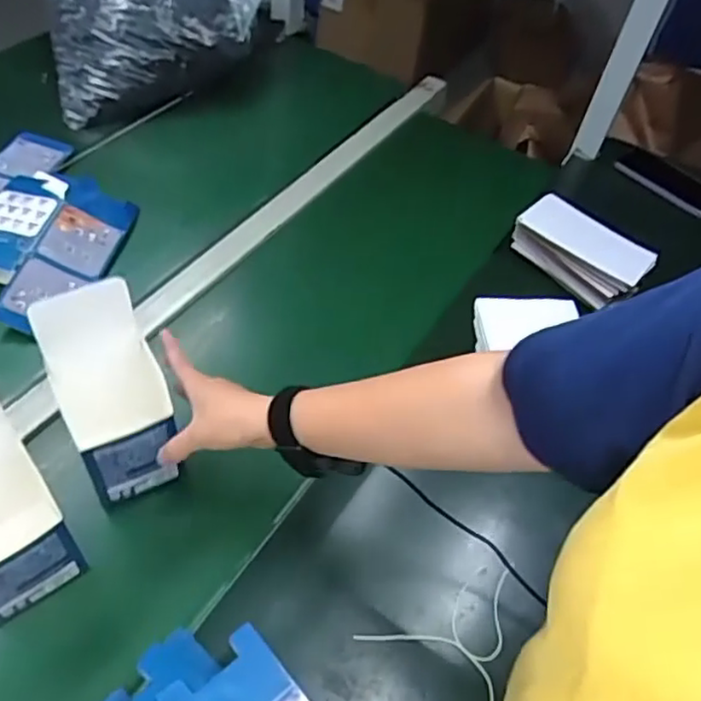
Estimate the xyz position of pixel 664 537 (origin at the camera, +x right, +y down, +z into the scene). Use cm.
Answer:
(11.5, 6.8, 24.4)

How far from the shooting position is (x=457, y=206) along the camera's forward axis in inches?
40.46

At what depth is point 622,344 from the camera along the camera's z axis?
0.33m

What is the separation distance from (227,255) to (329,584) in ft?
1.41

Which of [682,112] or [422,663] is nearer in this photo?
[422,663]

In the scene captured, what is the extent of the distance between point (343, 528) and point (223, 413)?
188 millimetres

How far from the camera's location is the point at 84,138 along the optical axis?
3.128 ft

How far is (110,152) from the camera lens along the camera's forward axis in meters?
0.96

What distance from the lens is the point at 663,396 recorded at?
0.30m

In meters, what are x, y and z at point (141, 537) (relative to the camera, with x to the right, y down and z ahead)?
(-0.189, 0.169, 0.604)

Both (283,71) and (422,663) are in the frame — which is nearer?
(422,663)

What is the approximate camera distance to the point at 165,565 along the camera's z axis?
1.978 feet

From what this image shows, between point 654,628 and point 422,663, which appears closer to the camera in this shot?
point 654,628

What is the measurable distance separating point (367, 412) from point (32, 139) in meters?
0.66

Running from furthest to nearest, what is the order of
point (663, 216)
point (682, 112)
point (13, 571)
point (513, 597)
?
1. point (682, 112)
2. point (663, 216)
3. point (513, 597)
4. point (13, 571)

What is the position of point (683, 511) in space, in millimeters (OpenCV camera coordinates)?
(121, 58, 243)

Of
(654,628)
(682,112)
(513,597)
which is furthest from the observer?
(682,112)

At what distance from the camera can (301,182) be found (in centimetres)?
94.2

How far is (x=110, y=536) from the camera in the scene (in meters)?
0.59

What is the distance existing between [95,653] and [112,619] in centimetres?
2.8

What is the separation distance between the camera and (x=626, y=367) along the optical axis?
1.061 ft

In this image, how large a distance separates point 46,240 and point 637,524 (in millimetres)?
701

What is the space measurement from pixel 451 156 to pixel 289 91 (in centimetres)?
28.8
